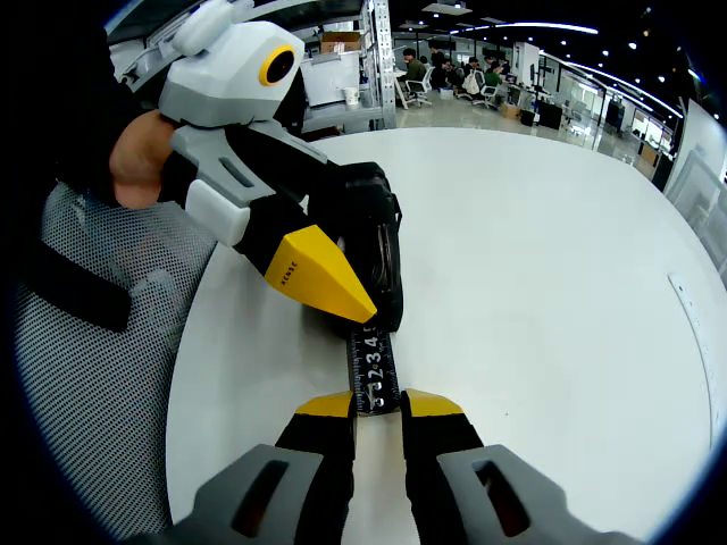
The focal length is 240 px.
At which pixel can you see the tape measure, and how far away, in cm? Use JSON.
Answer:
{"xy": [369, 239], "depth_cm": 11.3}

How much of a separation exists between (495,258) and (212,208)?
0.642ft

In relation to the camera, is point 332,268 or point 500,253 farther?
point 500,253

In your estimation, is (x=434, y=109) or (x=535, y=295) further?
(x=434, y=109)

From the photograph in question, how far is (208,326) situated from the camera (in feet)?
0.540

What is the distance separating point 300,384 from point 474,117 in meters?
4.030

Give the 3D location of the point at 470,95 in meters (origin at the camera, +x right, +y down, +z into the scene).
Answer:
(1.892, -3.552, 3.366)

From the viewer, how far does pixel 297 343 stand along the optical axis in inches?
5.94

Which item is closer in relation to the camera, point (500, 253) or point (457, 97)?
point (500, 253)

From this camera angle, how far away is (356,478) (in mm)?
96

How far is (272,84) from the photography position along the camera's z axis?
0.101 meters

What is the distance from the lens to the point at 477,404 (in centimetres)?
11.5

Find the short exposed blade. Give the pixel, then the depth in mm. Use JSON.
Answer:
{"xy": [374, 368], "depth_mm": 120}

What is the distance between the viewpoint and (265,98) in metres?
0.106

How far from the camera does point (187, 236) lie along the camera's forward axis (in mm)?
208

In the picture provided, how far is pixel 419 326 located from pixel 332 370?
0.062 metres

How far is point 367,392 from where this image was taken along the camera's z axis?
113 mm

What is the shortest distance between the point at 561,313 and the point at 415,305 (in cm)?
11.8

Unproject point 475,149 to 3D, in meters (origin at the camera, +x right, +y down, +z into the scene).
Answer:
(0.170, -0.217, 0.332)
